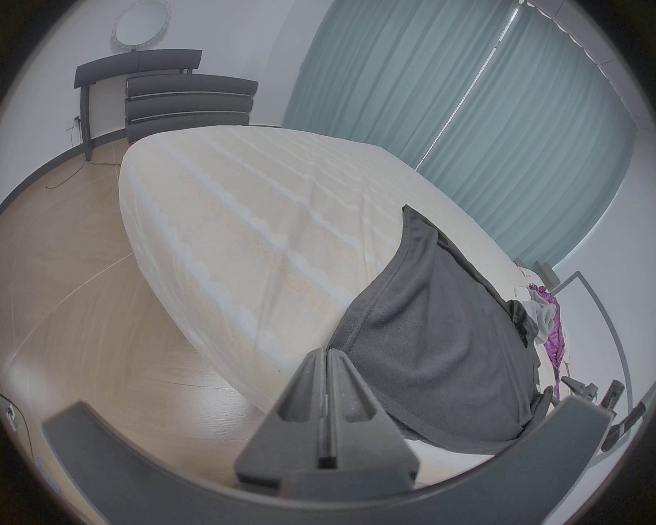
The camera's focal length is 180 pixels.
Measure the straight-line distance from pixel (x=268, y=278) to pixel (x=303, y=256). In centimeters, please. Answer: 4.4 cm
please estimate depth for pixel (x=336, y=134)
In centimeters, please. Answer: 158.9 cm
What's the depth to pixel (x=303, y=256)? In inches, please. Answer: 7.0 in
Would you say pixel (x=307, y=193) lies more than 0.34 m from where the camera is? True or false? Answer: false
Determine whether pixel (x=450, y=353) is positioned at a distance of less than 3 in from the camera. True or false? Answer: false
